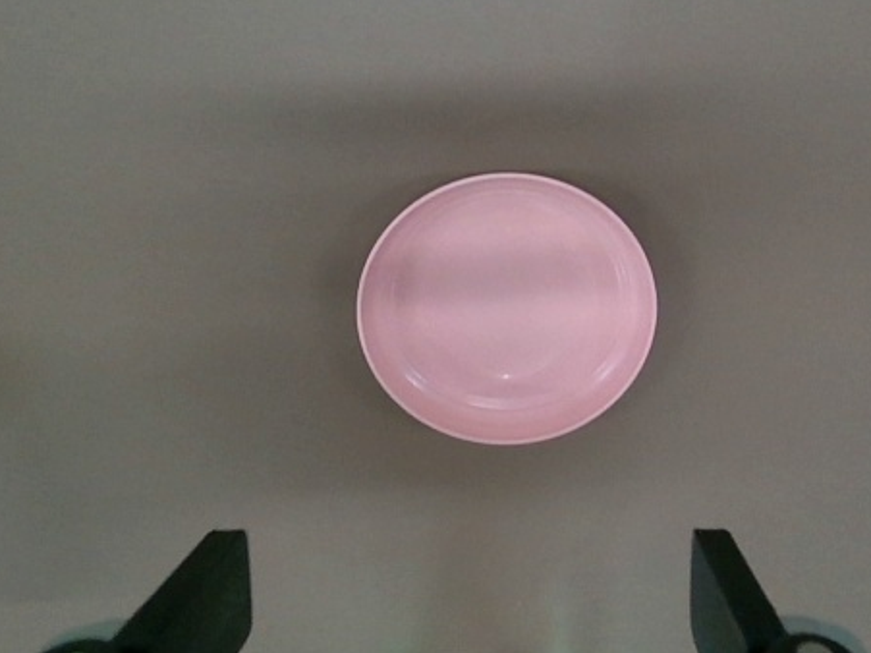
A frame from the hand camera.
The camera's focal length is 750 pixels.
### how far do I still have to push forward to be even with the pink plate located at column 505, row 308
Answer in mm. Digits only.
355

